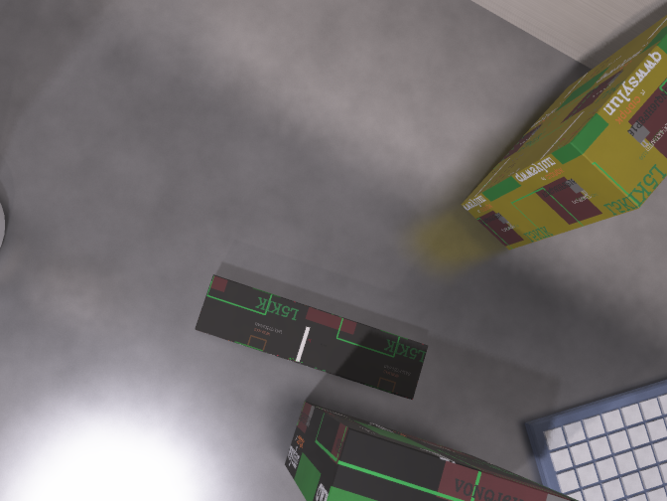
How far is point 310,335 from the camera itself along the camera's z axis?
600 mm

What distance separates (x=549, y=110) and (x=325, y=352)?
312mm

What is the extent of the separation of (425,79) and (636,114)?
0.245 meters

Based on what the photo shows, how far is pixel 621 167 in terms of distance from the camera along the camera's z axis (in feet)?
1.571

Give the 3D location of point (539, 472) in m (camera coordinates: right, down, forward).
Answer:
(0.184, 0.199, 0.656)

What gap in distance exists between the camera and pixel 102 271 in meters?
0.618

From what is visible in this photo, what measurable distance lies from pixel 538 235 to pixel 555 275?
3.52 inches

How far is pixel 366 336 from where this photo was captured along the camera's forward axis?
0.608 meters

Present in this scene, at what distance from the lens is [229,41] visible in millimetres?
663

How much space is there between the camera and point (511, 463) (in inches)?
25.81

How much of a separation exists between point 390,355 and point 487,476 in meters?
0.184

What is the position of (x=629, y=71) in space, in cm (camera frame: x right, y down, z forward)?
(20.1, -12.2, 50.2)

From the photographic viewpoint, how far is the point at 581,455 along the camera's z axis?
2.131 feet

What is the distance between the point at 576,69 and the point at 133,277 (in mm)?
468

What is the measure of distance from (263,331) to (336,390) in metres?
0.094

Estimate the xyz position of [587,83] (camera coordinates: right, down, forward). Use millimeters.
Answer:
(214, -140, 621)

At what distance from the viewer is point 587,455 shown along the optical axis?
2.134 feet

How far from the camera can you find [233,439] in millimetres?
618
